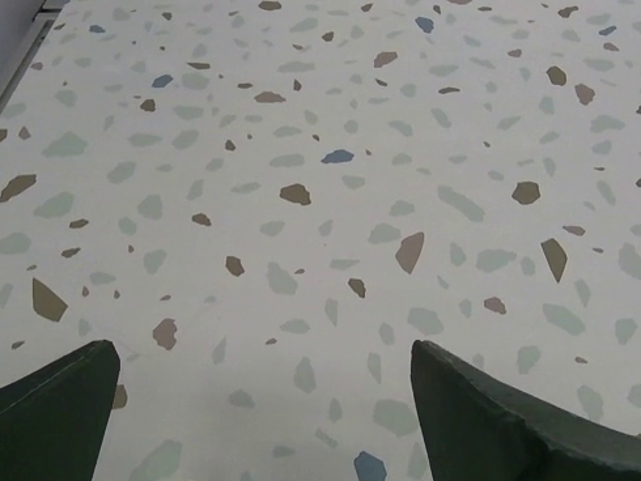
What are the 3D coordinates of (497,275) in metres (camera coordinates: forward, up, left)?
(0.264, -0.018, -0.090)

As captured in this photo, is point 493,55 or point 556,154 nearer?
point 556,154

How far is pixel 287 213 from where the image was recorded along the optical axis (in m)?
0.289

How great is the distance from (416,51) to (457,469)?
327 millimetres

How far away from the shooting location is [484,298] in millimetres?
256

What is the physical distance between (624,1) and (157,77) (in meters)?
0.356

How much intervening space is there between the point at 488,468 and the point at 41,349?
0.223 metres

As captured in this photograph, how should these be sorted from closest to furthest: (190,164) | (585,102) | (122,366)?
(122,366) → (190,164) → (585,102)

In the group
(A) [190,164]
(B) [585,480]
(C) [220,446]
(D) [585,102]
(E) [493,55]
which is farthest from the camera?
(E) [493,55]

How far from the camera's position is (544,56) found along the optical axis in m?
0.371

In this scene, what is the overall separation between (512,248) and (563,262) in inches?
1.01

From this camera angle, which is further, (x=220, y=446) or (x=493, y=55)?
(x=493, y=55)

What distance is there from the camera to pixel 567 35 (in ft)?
1.265

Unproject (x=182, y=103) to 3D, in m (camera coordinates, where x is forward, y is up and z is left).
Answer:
(0.348, 0.093, 0.094)

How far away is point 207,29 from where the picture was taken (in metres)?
0.400

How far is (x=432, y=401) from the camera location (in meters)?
0.131

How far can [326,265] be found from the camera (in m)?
0.268

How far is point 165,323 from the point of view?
24.8 cm

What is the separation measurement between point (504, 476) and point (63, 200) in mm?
287

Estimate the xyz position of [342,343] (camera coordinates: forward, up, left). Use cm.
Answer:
(24.2, -4.9, -1.0)

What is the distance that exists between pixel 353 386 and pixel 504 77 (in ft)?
0.801

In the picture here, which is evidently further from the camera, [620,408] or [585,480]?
[620,408]

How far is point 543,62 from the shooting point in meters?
0.367
